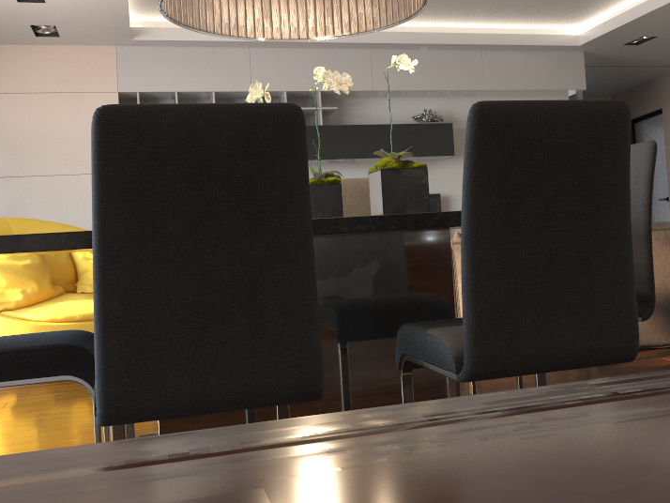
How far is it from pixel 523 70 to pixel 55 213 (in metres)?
4.55

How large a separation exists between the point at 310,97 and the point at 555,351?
6501mm

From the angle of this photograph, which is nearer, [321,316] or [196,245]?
[196,245]

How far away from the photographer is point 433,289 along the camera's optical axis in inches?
99.8

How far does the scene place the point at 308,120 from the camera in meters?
7.97

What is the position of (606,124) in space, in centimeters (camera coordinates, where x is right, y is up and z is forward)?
(56, 26, 166)

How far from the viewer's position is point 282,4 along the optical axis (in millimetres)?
2459

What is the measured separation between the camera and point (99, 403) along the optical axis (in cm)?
152

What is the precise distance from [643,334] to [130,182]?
3.55 metres

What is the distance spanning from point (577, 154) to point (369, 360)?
106 centimetres

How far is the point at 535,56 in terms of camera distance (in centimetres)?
809

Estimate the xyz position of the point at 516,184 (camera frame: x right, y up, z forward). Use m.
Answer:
(0.37, 0.14, 1.64)

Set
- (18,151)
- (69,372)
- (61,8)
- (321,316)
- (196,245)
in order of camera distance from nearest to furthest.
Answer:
(196,245) < (69,372) < (321,316) < (61,8) < (18,151)

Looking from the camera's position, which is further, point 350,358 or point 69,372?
point 350,358

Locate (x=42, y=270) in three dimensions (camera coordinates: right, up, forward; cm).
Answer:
(-180, -11, 534)

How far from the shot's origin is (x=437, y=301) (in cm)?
254

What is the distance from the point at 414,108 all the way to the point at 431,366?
6.58 metres

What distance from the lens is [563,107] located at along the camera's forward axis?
1637 millimetres

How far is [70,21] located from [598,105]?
221 inches

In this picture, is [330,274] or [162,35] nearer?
[330,274]

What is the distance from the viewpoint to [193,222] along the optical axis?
152cm

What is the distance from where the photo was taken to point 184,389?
153cm

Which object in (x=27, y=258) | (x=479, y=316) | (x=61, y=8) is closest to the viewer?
(x=479, y=316)
